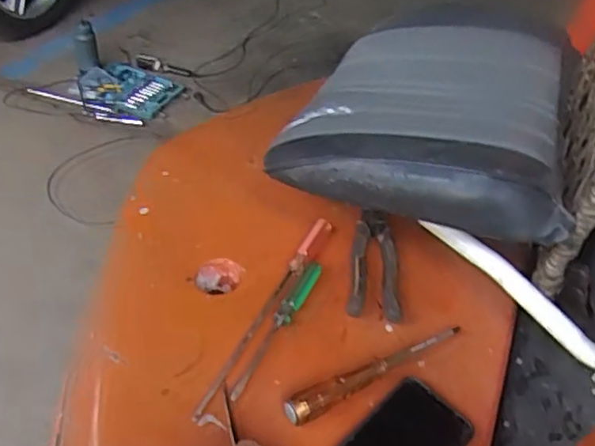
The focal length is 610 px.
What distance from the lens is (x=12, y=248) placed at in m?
1.781

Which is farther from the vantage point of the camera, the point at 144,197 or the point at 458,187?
the point at 144,197

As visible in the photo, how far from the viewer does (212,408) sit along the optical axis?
562 mm

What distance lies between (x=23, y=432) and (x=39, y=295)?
400mm

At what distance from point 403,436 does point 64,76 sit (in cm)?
221.2

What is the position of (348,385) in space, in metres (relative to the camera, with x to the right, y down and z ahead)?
(0.048, 0.153, 0.574)

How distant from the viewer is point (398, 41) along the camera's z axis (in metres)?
0.845

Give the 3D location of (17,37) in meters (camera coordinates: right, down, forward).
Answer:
(-1.118, -0.740, 2.411)

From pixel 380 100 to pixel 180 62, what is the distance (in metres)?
2.010

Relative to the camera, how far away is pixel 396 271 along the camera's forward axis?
2.237 ft

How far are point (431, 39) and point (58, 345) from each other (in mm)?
1258

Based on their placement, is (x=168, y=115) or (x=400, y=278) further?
(x=168, y=115)

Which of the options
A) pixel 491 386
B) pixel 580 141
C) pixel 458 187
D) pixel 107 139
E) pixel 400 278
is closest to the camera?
pixel 458 187

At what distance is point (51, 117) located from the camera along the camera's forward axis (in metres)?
2.218

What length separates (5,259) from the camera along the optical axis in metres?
1.750

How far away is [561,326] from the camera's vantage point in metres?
0.595

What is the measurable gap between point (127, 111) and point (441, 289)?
1.855m

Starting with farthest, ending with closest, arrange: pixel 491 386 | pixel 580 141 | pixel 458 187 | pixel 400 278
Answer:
pixel 580 141 → pixel 400 278 → pixel 491 386 → pixel 458 187

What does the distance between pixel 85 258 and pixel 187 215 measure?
1.101 m

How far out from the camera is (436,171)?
0.542m

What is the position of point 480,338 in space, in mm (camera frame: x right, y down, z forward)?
(190, 120, 634)

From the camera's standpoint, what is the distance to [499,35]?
786 mm

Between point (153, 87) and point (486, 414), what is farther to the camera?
point (153, 87)
